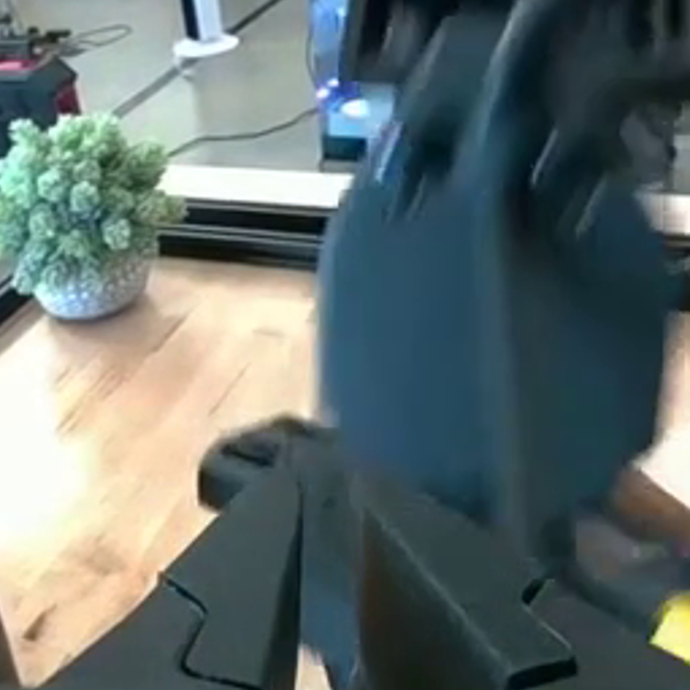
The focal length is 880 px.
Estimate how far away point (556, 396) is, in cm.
14.5
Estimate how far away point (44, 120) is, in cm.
261.0
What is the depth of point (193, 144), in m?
2.95
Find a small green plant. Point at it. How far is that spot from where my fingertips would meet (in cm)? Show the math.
Where the fingertips would meet: pixel (317, 512), depth ≈ 11.0 cm
Small green plant: pixel (77, 207), depth ≈ 59.0 cm
Forward = object depth - fingertip depth = 59.0 - 11.0 = 48.0 cm
Right of the fingertips ≈ -11.7 cm
Down from the fingertips ≈ -12.2 cm
Total distance = √(forward² + right² + down²) = √(48.0² + (-11.7)² + (-12.2)²) = 50.9 cm
